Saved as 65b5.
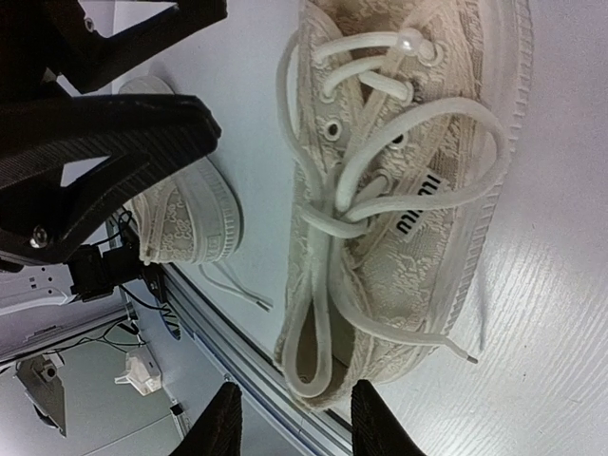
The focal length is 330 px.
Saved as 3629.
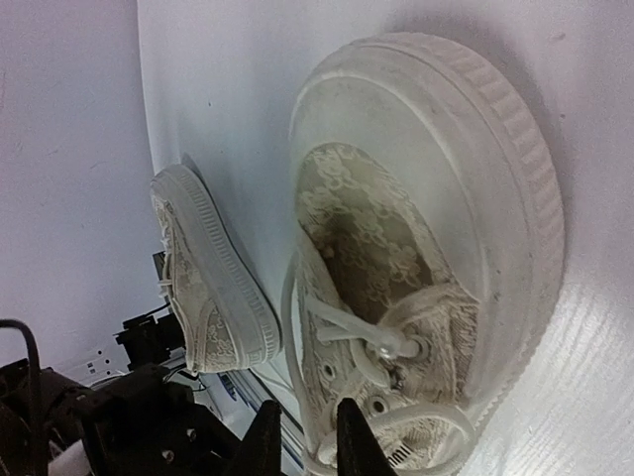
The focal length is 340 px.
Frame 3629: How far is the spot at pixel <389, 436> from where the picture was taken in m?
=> 0.104 m
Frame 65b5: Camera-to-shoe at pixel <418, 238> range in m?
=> 0.105 m
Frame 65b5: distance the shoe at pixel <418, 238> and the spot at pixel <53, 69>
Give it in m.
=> 0.150 m
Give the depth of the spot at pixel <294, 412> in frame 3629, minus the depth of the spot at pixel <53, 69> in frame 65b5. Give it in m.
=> 0.262 m
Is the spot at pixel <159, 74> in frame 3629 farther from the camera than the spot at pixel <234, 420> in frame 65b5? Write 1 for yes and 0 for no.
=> 1
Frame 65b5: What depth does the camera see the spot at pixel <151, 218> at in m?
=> 0.249 m
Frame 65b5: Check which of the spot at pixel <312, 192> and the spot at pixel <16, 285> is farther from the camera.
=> the spot at pixel <16, 285>
